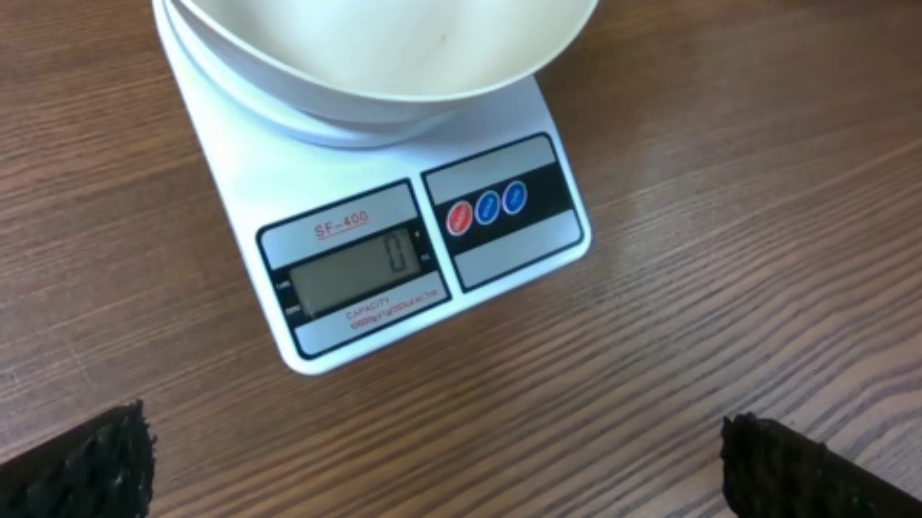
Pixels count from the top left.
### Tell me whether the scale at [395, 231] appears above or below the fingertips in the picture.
In the picture, the scale at [395, 231] is above the fingertips.

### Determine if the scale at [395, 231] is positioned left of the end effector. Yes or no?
Yes

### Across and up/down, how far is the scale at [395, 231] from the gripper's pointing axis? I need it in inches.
Go 0.9 in to the left and 1.7 in down.

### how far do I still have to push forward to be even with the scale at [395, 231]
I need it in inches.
About 6.4 in, forward only.

